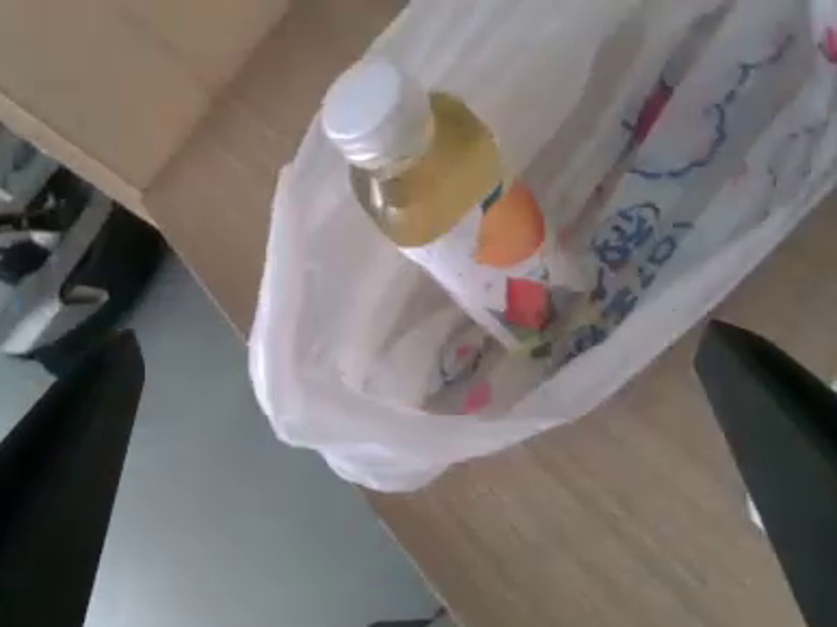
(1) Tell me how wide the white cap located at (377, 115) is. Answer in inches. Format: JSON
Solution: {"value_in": 1.5}
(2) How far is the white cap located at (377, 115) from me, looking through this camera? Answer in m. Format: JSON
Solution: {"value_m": 0.253}
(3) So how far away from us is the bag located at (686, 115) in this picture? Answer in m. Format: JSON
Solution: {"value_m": 0.377}
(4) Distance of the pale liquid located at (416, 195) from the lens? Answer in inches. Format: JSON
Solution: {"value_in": 11.0}
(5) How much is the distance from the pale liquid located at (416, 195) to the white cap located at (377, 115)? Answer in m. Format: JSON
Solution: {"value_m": 0.037}
